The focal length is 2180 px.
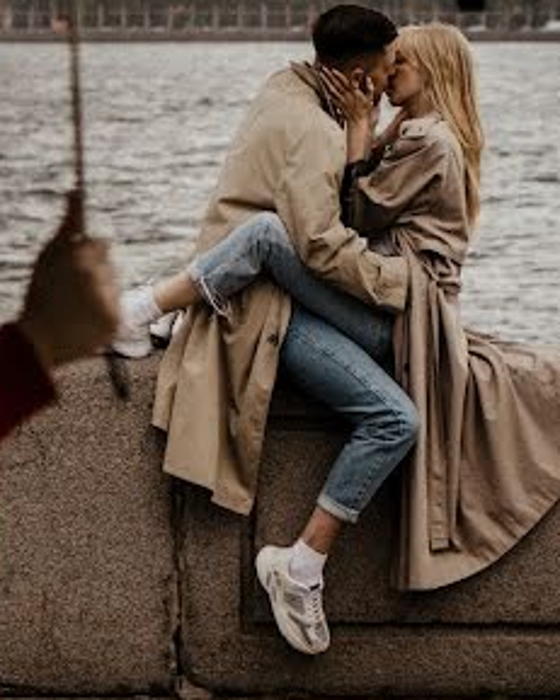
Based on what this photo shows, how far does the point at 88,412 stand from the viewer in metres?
5.41

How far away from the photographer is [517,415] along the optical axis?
550 centimetres

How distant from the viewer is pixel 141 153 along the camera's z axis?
69605 millimetres

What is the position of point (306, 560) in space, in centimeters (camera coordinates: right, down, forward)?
(6, 52, 536)

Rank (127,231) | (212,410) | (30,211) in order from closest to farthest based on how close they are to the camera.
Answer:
(212,410) < (127,231) < (30,211)

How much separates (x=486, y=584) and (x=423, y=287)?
2.54 ft

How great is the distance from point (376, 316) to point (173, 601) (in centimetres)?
88

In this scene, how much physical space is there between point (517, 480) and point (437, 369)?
34 cm

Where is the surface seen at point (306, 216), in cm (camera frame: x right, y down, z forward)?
(7, -33, 535)

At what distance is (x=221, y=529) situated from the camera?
549 centimetres

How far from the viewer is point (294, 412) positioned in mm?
5475

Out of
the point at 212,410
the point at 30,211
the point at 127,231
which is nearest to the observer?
the point at 212,410

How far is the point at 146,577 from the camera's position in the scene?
5483mm

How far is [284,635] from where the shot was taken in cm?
546

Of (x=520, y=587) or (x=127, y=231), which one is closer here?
(x=520, y=587)

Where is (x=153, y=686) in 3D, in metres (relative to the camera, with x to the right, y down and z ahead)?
(-0.32, 0.85, 5.53)

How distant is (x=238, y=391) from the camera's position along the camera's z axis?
5.37 metres

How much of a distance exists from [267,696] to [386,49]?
5.49 feet

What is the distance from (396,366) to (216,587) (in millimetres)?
718

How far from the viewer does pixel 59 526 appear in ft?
17.8

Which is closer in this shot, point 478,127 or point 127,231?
point 478,127

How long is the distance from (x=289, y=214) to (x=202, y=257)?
0.25 meters

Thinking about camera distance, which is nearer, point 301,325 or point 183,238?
point 301,325
